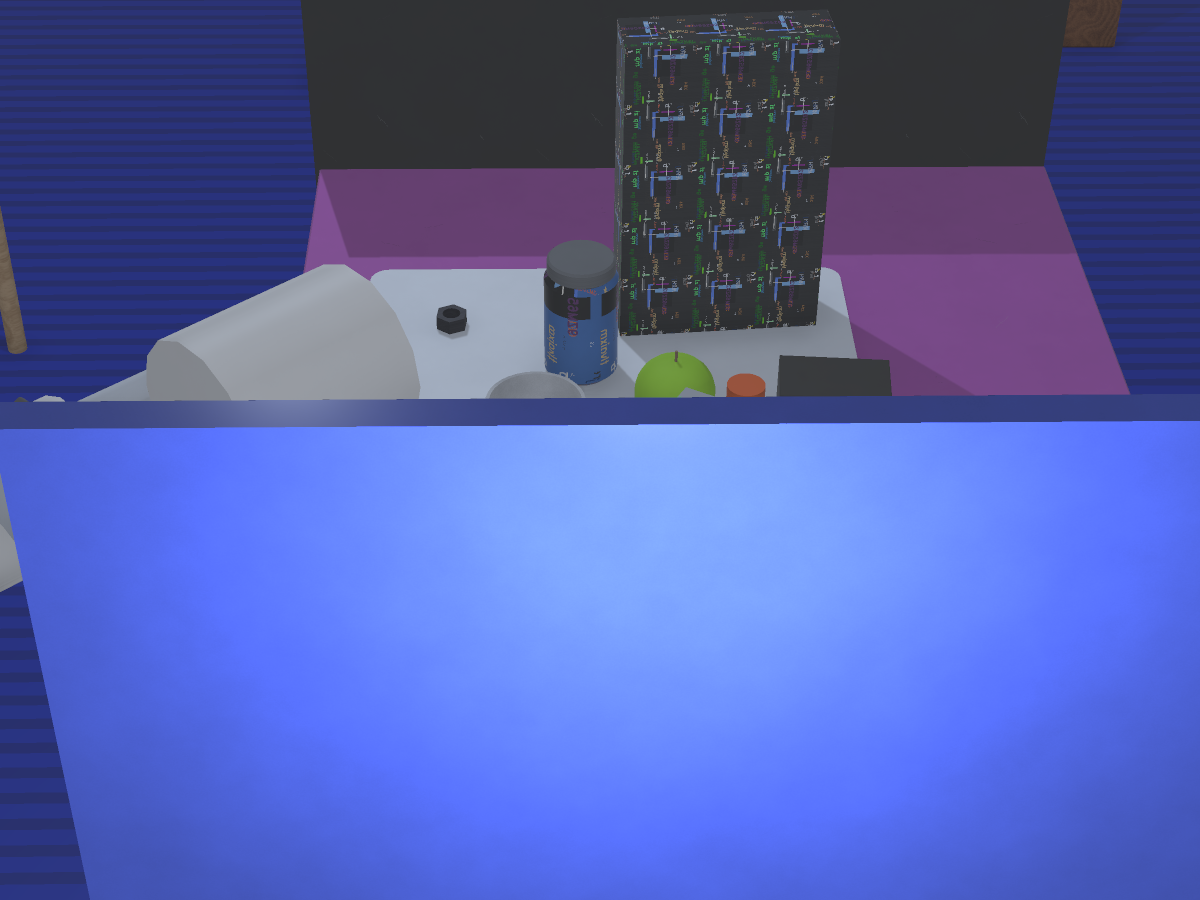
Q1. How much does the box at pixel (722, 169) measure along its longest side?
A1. Approx. 0.29 meters.

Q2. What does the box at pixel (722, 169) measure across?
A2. Approx. 0.19 meters.

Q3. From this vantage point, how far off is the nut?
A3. Approx. 1.91 meters.

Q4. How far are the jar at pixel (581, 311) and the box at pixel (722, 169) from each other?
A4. Approx. 0.18 meters.

